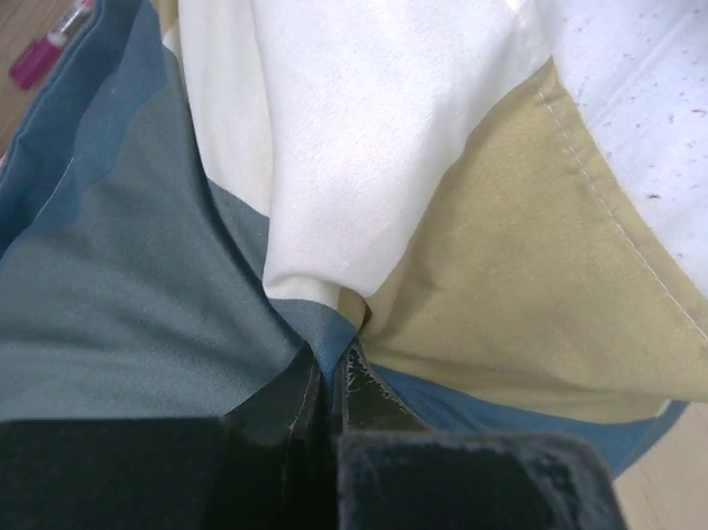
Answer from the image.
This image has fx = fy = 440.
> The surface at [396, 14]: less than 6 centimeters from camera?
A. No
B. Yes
A
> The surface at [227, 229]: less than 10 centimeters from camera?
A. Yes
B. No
B
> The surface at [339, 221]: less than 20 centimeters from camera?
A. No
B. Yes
B
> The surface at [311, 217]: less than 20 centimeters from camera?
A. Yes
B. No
A
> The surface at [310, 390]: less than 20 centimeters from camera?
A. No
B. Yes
B
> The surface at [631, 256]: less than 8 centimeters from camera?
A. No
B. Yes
A
